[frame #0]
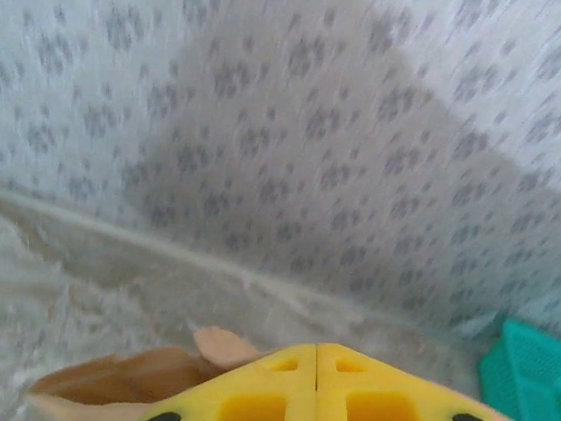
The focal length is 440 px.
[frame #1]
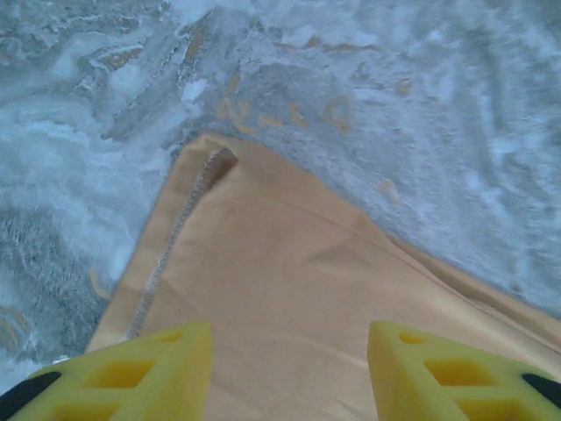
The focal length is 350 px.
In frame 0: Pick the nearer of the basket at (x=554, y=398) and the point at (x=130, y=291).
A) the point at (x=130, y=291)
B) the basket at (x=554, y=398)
A) the point at (x=130, y=291)
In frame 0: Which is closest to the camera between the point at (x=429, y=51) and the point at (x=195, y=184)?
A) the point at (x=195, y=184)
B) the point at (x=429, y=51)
B) the point at (x=429, y=51)
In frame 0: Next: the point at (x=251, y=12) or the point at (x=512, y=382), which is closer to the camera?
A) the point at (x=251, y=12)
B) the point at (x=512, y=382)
A) the point at (x=251, y=12)
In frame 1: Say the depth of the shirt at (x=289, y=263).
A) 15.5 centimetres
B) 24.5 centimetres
A) 15.5 centimetres
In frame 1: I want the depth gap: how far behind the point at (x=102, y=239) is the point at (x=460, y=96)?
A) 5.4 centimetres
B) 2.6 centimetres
B) 2.6 centimetres
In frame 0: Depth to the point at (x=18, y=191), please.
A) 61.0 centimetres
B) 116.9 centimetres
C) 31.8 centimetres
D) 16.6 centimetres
A) 61.0 centimetres
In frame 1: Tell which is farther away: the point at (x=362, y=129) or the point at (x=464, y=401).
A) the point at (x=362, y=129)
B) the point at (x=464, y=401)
A) the point at (x=362, y=129)
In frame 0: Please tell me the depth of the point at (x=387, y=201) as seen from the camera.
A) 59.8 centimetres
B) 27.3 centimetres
A) 59.8 centimetres
